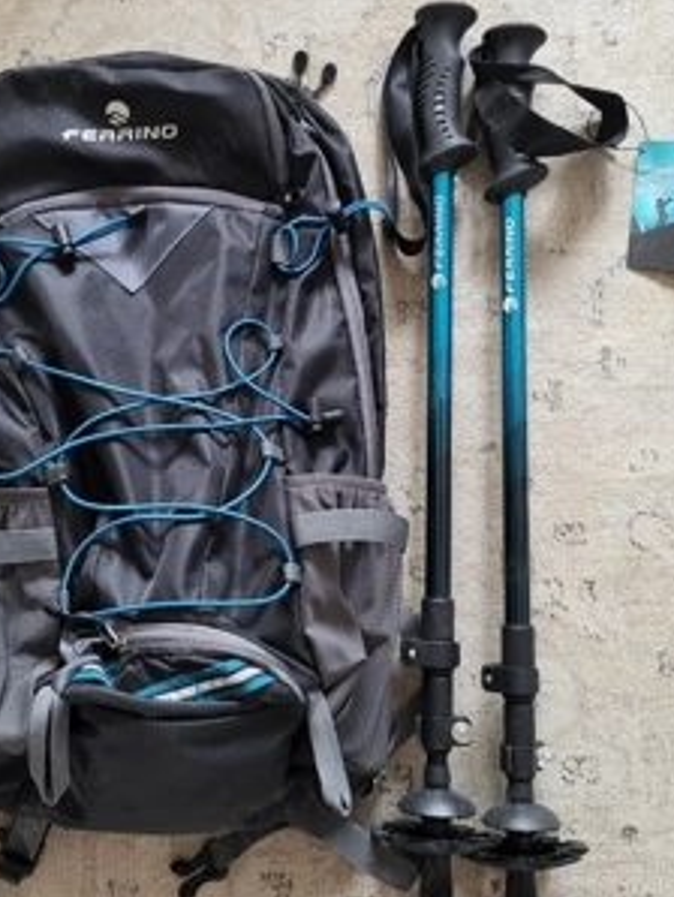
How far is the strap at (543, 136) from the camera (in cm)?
69.0
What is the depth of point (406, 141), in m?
0.676
